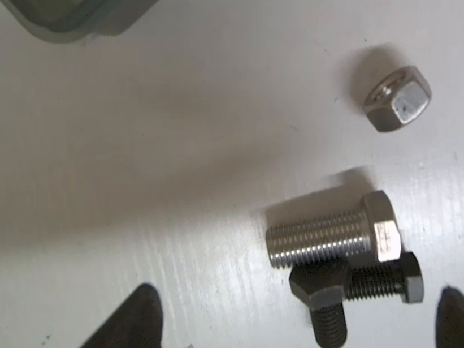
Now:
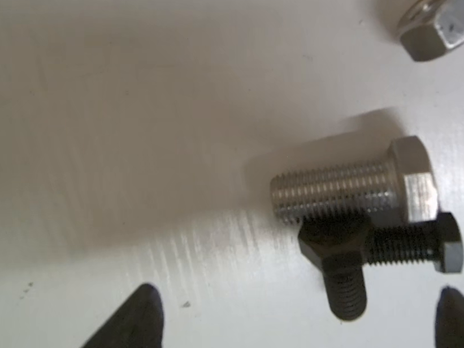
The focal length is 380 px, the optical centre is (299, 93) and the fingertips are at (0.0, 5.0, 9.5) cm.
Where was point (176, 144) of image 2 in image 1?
[185, 204]
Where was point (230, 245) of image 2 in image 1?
[229, 291]
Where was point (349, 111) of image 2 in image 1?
[329, 170]
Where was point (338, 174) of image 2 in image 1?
[322, 224]
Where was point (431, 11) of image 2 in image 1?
[389, 94]
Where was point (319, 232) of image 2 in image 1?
[307, 273]
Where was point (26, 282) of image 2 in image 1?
[44, 335]
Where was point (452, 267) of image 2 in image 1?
[415, 298]
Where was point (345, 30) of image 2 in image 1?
[324, 106]
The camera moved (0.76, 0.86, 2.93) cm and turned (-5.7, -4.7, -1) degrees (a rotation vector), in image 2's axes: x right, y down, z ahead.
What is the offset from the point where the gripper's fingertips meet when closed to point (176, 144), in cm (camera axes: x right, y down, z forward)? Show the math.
Same point in image 1: (185, 204)
Lens distortion: small
Without the rotation = (185, 204) rotated by (5.7, 4.7, 1) degrees = (219, 161)
Shift in x = 219 - 176 = 43 px
Pixels from centre = 219 - 299 = -80 px
Depth = (focal length × move right - pixels from centre × move ahead) / shift = (380 × 0.76 - (-80) × 2.93) / 43 = (288.8 - (-234.4)) / 43 = 523.2 / 43 = 12.2 cm
Right of the camera = (x - centre x) × depth / focal length = (176 - 299) × 12.2 / 380 = -3.9 cm
Down from the camera = (y - centre y) × depth / focal length = (144 - 93) × 12.2 / 380 = 1.6 cm
From the fingertips = (right, down, depth) - fingertips = (-3.9, 1.6, 12.2) - (0.0, 5.0, 9.5) = (-3.9, -3.4, 2.7) cm
Would the fingertips close on that exact spot? no
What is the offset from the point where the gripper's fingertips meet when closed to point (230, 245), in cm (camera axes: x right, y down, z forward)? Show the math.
Same point in image 1: (229, 291)
Lens distortion: small
Without the rotation = (229, 291) rotated by (5.7, 4.7, 1) degrees = (260, 242)
Shift in x = 260 - 230 = 30 px
Pixels from centre = 260 - 299 = -39 px
Depth = (focal length × move right - pixels from centre × move ahead) / shift = (380 × 0.76 - (-39) × 2.93) / 30 = (288.8 - (-114.27)) / 30 = 403.07 / 30 = 13.4 cm
Right of the camera ≈ -2.4 cm
Down from the camera ≈ 5.0 cm
From the fingertips = (right, down, depth) - fingertips = (-2.4, 5.0, 13.4) - (0.0, 5.0, 9.5) = (-2.4, 0.0, 3.9) cm
Would the fingertips close on that exact spot? no
